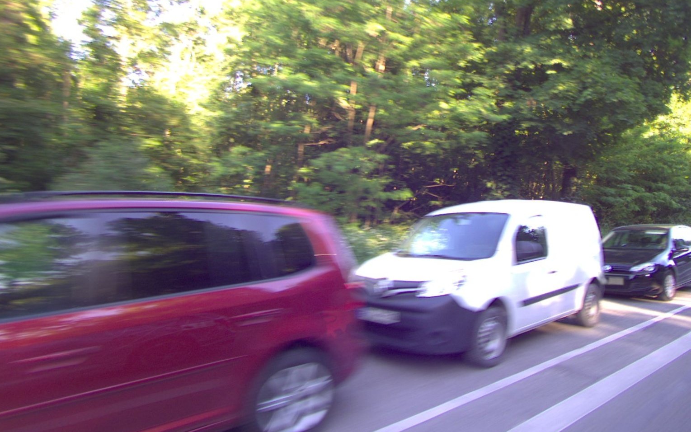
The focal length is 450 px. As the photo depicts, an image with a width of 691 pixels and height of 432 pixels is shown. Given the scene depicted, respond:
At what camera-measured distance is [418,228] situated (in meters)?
6.15

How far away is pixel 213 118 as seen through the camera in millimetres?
20797

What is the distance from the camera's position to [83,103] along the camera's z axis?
11962 millimetres

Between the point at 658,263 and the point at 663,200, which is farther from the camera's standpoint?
the point at 663,200

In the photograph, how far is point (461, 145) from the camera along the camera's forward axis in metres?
17.0

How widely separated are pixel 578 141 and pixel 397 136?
28.1 feet

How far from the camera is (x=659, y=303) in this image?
785cm

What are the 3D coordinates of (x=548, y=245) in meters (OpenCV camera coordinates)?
(2.63, 0.36, 5.67)

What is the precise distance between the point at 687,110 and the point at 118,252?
1569 inches

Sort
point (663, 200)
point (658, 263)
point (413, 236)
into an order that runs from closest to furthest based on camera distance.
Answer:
point (413, 236), point (658, 263), point (663, 200)

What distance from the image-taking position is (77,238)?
2444mm

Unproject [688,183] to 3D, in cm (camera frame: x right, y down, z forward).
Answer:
(2213, -200, 2790)

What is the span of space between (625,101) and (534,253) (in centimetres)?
1092

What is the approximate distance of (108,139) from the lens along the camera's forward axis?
40.7ft

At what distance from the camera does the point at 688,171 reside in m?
27.5

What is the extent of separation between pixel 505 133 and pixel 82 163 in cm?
1433

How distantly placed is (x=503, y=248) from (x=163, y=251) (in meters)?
3.59

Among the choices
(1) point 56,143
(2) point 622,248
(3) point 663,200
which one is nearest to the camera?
(2) point 622,248

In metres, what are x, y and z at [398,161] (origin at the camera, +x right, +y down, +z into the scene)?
(2.94, -2.87, 24.40)

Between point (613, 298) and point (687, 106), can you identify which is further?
point (687, 106)

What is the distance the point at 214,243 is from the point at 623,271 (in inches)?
386

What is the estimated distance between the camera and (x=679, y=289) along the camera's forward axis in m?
9.54

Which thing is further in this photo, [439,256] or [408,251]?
[408,251]
